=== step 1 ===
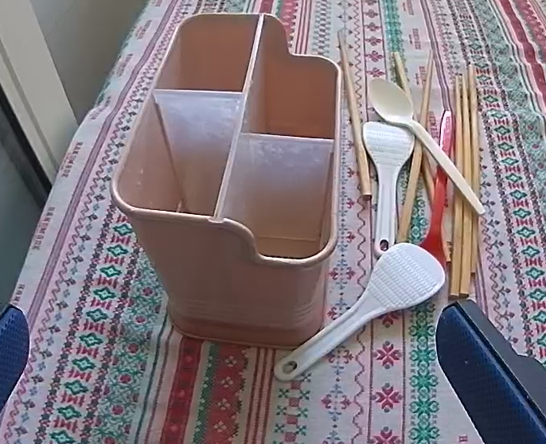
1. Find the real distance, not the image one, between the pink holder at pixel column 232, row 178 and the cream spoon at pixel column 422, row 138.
8.9 inches.
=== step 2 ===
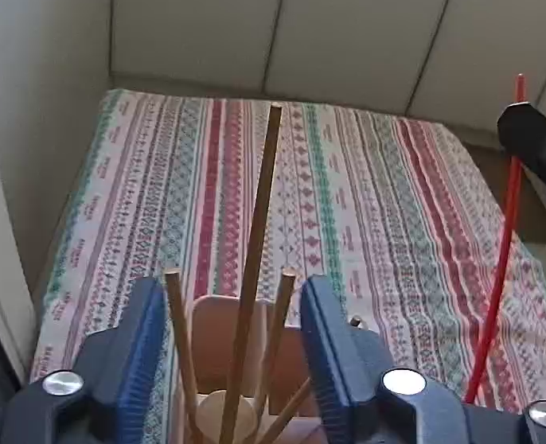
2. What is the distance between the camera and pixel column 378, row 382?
3.5 inches.
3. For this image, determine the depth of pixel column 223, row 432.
10.2 inches.
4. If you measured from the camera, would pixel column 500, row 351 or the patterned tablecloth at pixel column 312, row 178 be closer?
Pixel column 500, row 351.
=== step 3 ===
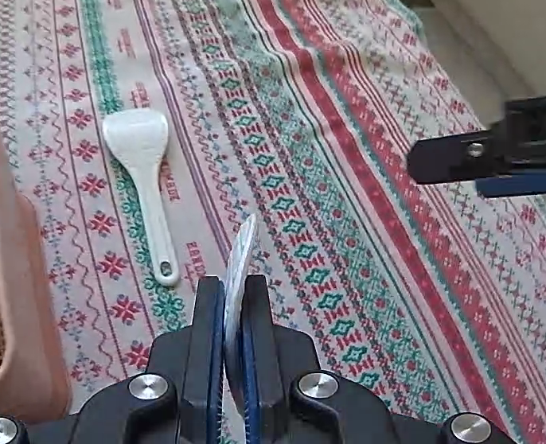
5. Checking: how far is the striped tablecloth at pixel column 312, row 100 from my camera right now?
15.0 inches.
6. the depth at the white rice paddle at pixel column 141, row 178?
12.3 inches.
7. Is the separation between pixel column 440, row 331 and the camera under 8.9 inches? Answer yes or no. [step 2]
No.
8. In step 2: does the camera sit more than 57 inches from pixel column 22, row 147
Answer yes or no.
No.
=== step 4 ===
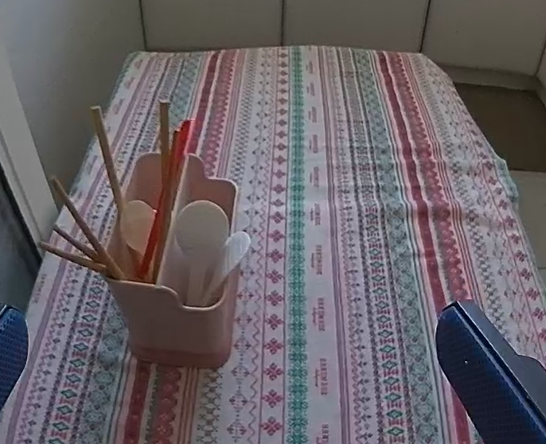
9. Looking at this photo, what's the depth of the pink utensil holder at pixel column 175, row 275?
16.1 inches.
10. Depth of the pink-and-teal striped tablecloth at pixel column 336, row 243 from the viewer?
22.5 inches.
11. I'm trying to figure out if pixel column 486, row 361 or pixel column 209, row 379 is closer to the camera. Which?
Pixel column 486, row 361.
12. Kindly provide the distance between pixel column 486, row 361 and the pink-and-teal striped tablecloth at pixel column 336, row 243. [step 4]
18.9 inches.
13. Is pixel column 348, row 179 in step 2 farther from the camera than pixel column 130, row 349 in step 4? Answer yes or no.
Yes.
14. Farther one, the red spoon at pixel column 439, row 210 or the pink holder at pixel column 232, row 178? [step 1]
The red spoon.
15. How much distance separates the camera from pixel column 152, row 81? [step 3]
14.3 inches.
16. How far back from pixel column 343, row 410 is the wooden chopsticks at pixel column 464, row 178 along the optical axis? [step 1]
3.6 inches.
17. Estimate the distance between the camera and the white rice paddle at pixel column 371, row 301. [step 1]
12.4 inches.
